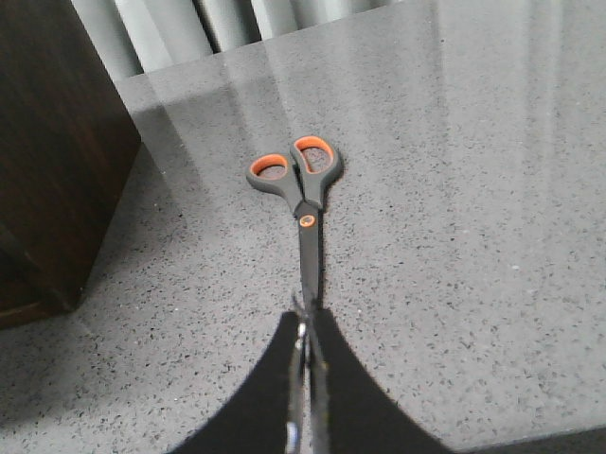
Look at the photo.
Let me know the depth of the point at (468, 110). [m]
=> Estimated at 0.40 m.
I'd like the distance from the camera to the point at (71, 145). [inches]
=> The point at (71, 145) sits about 14 in away.
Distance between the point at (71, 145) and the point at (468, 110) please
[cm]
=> Around 32 cm, point to point.
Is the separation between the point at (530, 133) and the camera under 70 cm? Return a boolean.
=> true
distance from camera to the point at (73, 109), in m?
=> It's roughly 0.37 m from the lens.
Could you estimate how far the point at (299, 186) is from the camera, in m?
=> It's 0.36 m away.
